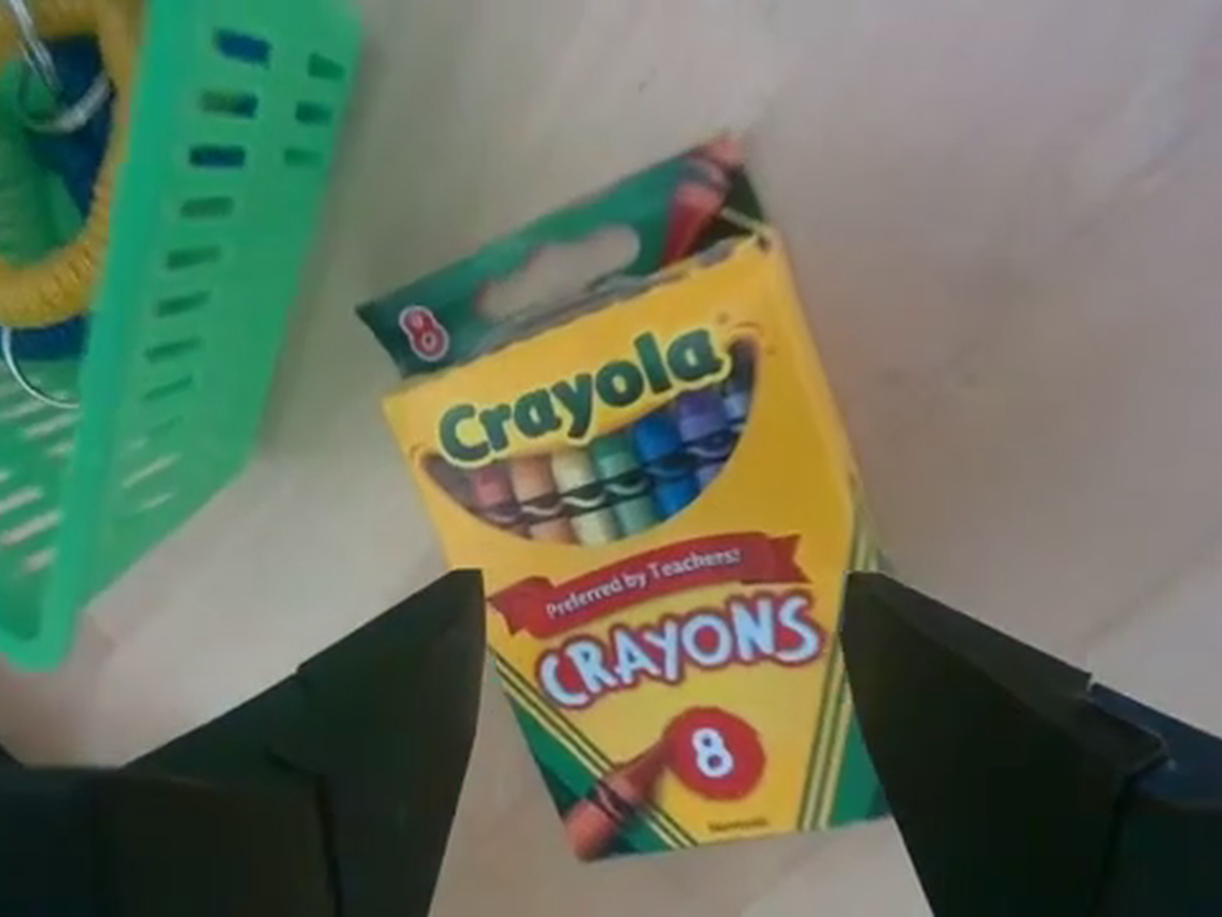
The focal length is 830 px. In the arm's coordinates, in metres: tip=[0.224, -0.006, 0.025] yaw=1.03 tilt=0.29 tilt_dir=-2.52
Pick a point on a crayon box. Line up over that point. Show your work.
Crayon box: at (614, 416)
Where the gripper would land: (691, 546)
Offset right in the picture ≈ -0.012 m
Offset up in the picture ≈ 0.021 m
Picture right, in the arm's axes = (cos(yaw), sin(yaw)) = (cos(1.03), sin(1.03)) = (0.515, 0.857)
Picture up, in the arm's axes = (-sin(yaw), cos(yaw)) = (-0.857, 0.515)
Move = offset right · picture right + offset up · picture up = -0.012 · (0.515, 0.857) + 0.021 · (-0.857, 0.515) = (-0.024, 0.001) m
Goal = tip + move = (0.224, -0.006) + (-0.024, 0.001) = (0.200, -0.005) m
Distance to move = √((-0.024)² + 0.001²) = 0.024 m
Lined up before moving (within 0.02 m)? 0.024 ≥ 0.02, so no
